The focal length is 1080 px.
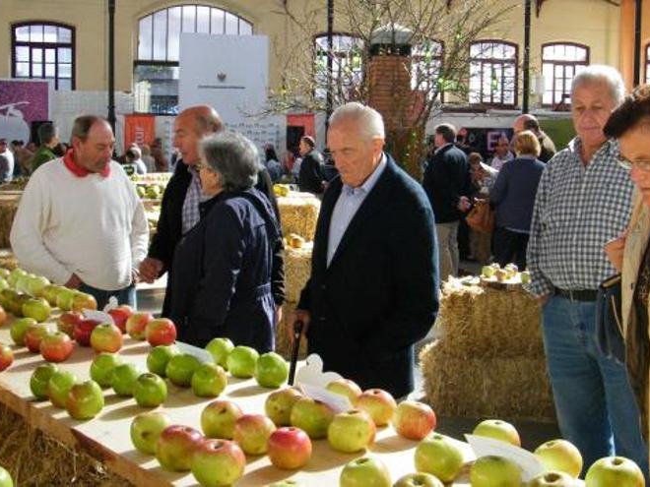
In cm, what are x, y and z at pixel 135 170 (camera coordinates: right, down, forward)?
(-296, -114, 1689)

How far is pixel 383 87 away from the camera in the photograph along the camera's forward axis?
1094 centimetres

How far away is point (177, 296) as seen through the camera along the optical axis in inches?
164

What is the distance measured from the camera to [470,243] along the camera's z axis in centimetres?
1438

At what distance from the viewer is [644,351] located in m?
2.69

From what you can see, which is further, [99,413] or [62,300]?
[62,300]

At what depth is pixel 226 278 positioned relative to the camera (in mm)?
4045

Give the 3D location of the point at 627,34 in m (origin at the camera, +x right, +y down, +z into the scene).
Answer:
(8.96, -6.18, 31.75)

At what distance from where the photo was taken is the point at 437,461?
223 cm

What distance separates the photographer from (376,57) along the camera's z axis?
1088cm

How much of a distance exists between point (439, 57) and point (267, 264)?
8002 mm

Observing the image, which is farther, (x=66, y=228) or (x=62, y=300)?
(x=66, y=228)

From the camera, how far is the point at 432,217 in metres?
3.82

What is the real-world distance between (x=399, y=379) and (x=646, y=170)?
155 cm

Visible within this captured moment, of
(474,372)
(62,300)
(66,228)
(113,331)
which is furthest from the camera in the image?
(474,372)

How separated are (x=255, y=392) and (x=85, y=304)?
1.40m

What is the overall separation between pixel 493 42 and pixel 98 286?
2585cm

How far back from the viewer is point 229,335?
4240 millimetres

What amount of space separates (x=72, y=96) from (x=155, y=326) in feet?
74.2

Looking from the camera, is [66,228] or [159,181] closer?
[66,228]

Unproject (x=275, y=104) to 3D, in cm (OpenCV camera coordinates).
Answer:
(-70, -195, 1517)

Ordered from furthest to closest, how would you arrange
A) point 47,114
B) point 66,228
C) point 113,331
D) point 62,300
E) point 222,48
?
point 47,114
point 222,48
point 66,228
point 62,300
point 113,331

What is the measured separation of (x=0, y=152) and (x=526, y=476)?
19441mm
